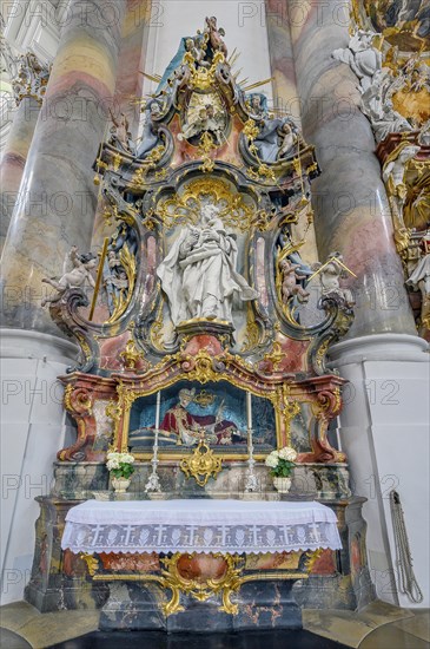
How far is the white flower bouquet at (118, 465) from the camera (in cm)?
416.8
